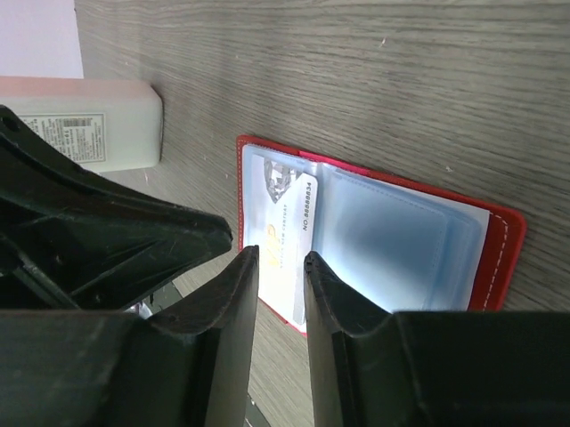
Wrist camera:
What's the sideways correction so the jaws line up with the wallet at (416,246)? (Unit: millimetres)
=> Right by 50 mm
